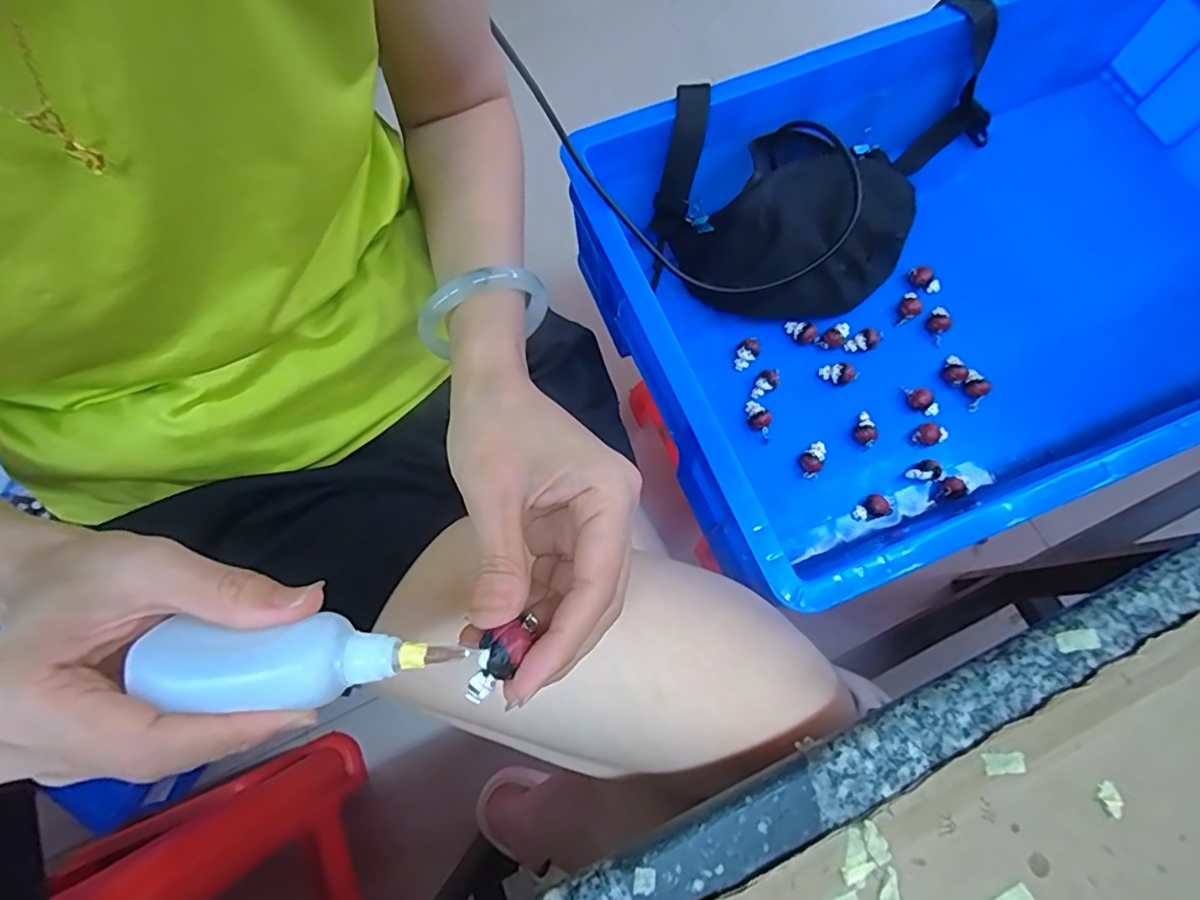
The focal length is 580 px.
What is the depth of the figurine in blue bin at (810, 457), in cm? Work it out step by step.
Edge pixels: (813, 442), (813, 478)
True size ≈ 3.1 cm
Size in pixels = 478 - 442 = 36 px
Depth = focal length · true size / size in pixels = 580 · 3.1 / 36 = 49.9 cm
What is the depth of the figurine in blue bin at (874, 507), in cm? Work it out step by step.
Edge pixels: (851, 513), (892, 505)
True size ≈ 3.6 cm
Size in pixels = √((892 - 851)² + (513 - 505)²) = 42 px
Depth = focal length · true size / size in pixels = 580 · 3.6 / 42 = 49.7 cm
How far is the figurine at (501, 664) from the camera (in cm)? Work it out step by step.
Edge pixels: (527, 613), (474, 703)
True size ≈ 3.7 cm
Size in pixels = √((527 - 474)² + (703 - 613)²) = 104 px
Depth = focal length · true size / size in pixels = 580 · 3.7 / 104 = 20.6 cm
